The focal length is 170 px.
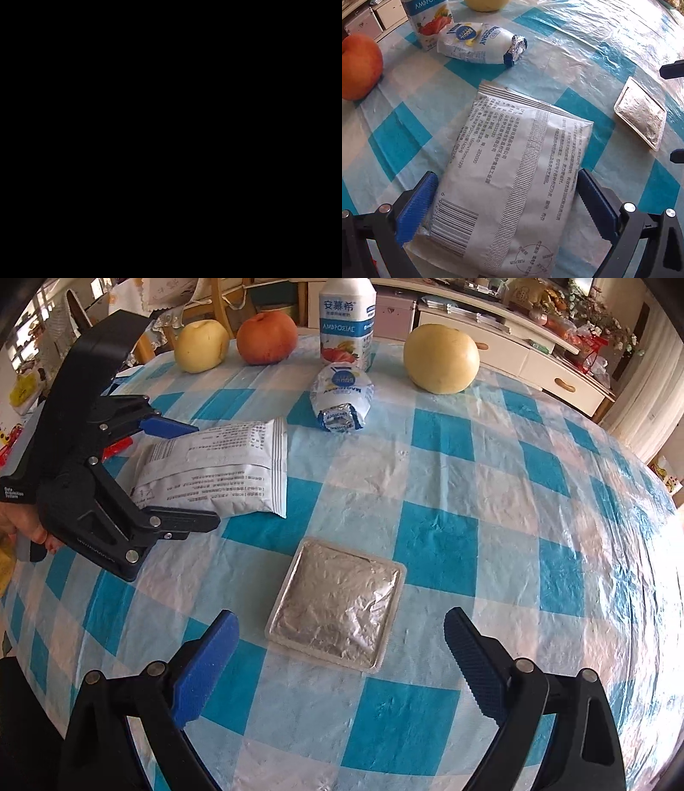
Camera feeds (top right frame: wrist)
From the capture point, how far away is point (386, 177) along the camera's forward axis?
11.1cm

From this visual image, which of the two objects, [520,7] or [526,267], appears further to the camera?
[520,7]

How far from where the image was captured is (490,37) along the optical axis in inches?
5.41

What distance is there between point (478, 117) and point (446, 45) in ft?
0.308

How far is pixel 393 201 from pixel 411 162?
3.8 cm

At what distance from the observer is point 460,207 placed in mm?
91

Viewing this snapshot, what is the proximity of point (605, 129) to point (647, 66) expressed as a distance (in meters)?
0.149

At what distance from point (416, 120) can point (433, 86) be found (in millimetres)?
38

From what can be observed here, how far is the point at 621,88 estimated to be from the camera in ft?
0.487

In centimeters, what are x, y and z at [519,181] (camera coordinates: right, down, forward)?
(0.4, 2.5, 9.9)

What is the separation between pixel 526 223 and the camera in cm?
9.0

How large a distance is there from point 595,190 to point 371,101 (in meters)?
0.222

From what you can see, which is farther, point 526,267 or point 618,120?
point 618,120

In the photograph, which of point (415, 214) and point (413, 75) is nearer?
point (415, 214)

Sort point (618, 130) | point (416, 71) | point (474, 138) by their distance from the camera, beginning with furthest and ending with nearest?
point (416, 71), point (618, 130), point (474, 138)

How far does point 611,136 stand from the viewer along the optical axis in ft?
0.422

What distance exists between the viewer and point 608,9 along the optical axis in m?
0.222

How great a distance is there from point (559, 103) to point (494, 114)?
0.058 meters

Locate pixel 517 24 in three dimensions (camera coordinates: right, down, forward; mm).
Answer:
(7, -146, 181)

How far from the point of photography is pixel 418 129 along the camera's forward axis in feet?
0.419

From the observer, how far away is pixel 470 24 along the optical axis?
0.502 feet

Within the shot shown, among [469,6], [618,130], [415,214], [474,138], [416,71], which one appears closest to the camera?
[415,214]

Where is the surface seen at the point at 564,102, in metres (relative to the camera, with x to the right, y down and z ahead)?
(0.045, -0.031, 0.139)
